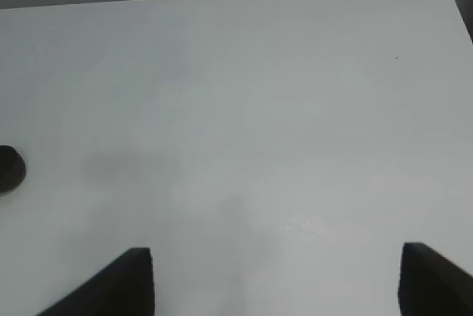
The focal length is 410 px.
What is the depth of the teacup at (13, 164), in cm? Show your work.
Real size ≈ 4.1 cm
Edge pixels: (13, 148), (13, 190)
Size in pixels = 190 − 148 = 42 px
Depth = focal length × real size / size in pixels = 410 × 4.1 / 42 = 40.0 cm
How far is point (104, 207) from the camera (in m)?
0.403
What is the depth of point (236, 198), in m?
0.407
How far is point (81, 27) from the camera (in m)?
0.575
